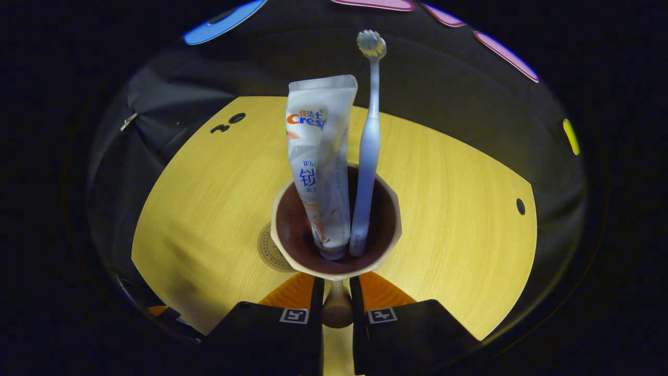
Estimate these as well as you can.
Prompt: the depth at the spot at 342,187? Report lengths in millimeters.
Response: 95 millimetres

Prompt: Work out how far the toothpaste near 320,173 is from the camera's viewpoint. Report lengths in millimeters.
Response: 84 millimetres

Prompt: Depth of the spot at 277,211 from the viewer? Report lengths in millimeters.
Response: 99 millimetres

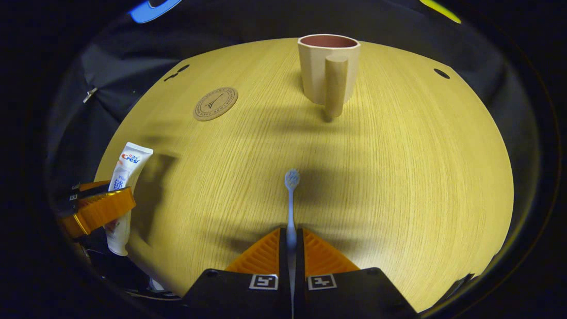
Prompt: the depth at the cup near 327,70? Report lengths in millimeters.
Response: 137 millimetres

Prompt: Work out how far the spot at 206,101 is from the camera's viewpoint. Report lengths in millimeters.
Response: 282 millimetres

Prompt: Depth of the spot at 231,254 from the viewer? Report lengths in millimeters.
Response: 147 millimetres

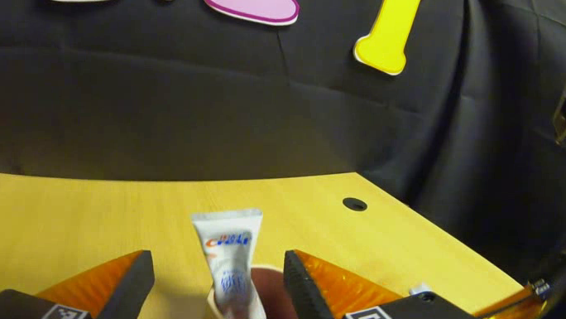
Prompt: the depth at the spot at 334,214? Report lengths in millimeters.
Response: 472 millimetres

Prompt: Work out how far the toothpaste near 232,268 is from the camera's viewpoint. Report lengths in millimeters.
Response: 161 millimetres

Prompt: Depth of the spot at 188,62 from the viewer? Report lengths in millimeters.
Response: 324 millimetres

